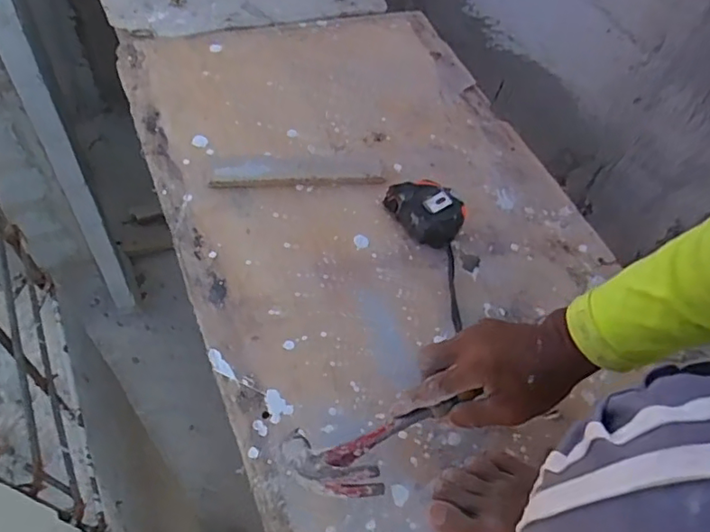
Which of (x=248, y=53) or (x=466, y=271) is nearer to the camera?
(x=466, y=271)

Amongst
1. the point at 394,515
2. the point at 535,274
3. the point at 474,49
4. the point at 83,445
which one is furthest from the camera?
the point at 474,49

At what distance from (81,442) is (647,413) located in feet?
1.939

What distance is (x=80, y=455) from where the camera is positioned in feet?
1.934

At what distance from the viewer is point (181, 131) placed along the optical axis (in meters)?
0.723

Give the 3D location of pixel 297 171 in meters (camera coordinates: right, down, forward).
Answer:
(-0.072, -0.115, 0.695)

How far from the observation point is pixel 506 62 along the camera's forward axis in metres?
1.040

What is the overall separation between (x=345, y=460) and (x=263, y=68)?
601 mm

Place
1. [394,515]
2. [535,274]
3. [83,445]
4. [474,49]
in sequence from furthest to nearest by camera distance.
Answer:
[474,49] → [535,274] → [83,445] → [394,515]

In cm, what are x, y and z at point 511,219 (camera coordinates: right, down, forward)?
(19.3, -5.7, 72.7)

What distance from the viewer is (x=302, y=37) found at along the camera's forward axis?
2.909 feet

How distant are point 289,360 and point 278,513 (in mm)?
144

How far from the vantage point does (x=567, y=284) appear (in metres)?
0.680

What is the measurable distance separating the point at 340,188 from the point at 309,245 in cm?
9.3

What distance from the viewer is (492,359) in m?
0.436

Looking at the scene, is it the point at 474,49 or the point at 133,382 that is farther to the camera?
the point at 133,382

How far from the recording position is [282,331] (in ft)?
1.903

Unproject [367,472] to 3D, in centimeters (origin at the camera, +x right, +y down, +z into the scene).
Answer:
(0.8, 14.8, 40.5)

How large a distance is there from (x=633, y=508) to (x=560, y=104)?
2.964 feet

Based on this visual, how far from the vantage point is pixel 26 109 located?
1.712 metres

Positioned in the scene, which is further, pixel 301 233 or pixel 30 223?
pixel 30 223

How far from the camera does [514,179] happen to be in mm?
768

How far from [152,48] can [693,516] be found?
84.9 centimetres
